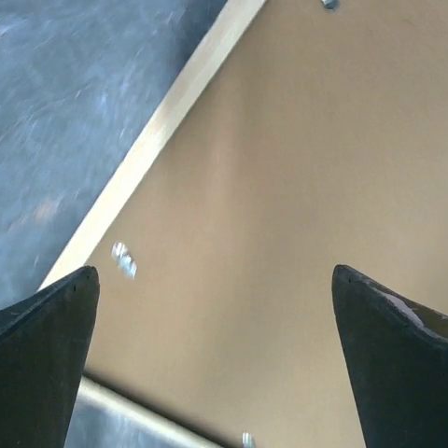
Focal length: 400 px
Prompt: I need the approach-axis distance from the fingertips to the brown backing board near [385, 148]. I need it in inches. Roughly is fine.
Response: 4 inches

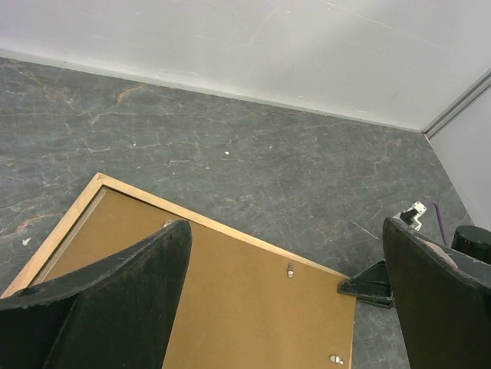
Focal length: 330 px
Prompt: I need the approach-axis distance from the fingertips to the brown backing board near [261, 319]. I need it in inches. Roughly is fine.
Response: 3 inches

